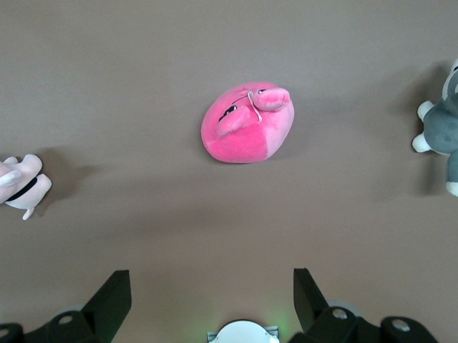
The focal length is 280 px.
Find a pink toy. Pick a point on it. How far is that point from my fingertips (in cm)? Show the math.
Where the fingertips would meet: at (212, 273), depth ≈ 16.4 cm
Pink toy: at (247, 123), depth ≈ 45.9 cm
Ahead = object depth - fingertip depth = 45.9 - 16.4 = 29.5 cm
Right of the fingertips ≈ 3.8 cm
Down from the fingertips ≈ -14.2 cm
Straight-line distance = sqrt(ahead^2 + right^2 + down^2) = sqrt(29.5^2 + 3.8^2 + (-14.2)^2) = 33.0 cm
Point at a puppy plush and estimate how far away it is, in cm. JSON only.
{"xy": [22, 182], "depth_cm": 56.5}
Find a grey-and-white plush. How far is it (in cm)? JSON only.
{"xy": [444, 128], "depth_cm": 54.2}
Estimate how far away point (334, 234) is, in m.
0.660
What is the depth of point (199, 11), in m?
0.572
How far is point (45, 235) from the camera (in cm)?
66.3
